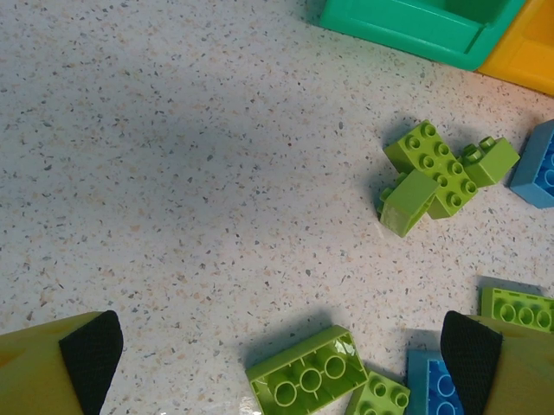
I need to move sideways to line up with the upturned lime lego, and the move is 16 mm to the right.
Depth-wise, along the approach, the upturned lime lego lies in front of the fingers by 63 mm.
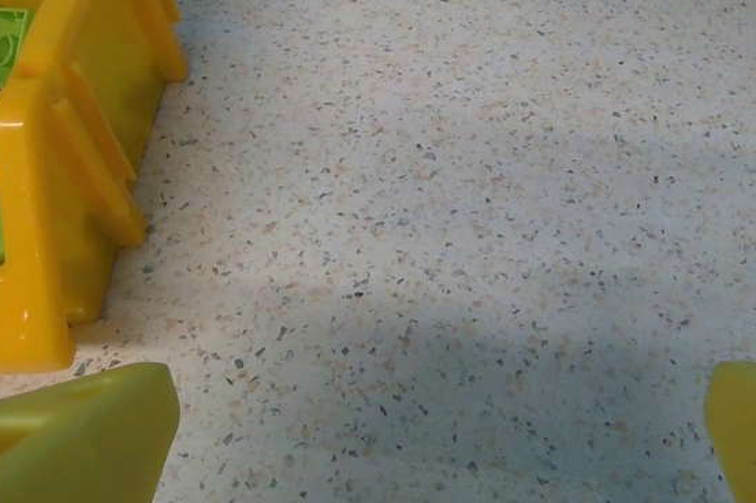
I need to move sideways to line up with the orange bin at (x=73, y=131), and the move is 99 mm to the left.
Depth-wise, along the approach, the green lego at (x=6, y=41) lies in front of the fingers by 151 mm.
